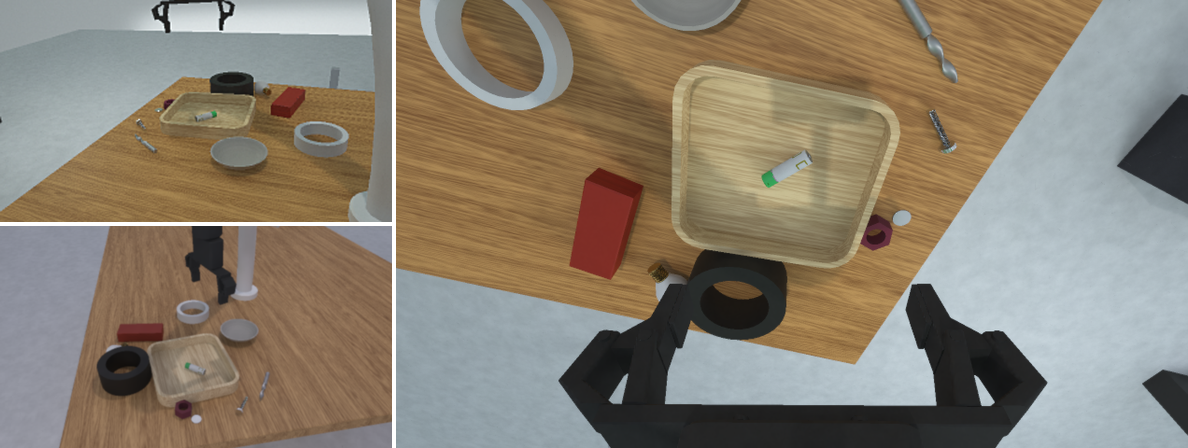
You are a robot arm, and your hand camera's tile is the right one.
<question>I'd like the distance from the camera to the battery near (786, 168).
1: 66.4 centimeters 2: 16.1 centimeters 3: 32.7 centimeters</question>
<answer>3</answer>
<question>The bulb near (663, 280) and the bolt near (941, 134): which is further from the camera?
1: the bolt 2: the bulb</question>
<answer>2</answer>
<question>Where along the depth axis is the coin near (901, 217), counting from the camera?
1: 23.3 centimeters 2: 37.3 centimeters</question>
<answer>2</answer>
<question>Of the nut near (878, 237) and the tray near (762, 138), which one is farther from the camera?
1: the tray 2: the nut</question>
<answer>2</answer>
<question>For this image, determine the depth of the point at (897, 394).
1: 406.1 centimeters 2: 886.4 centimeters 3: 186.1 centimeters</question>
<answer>3</answer>
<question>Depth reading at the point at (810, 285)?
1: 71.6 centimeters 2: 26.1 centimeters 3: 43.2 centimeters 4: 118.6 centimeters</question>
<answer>3</answer>
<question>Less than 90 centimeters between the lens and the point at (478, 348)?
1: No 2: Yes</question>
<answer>1</answer>
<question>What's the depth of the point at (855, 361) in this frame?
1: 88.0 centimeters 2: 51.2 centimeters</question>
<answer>2</answer>
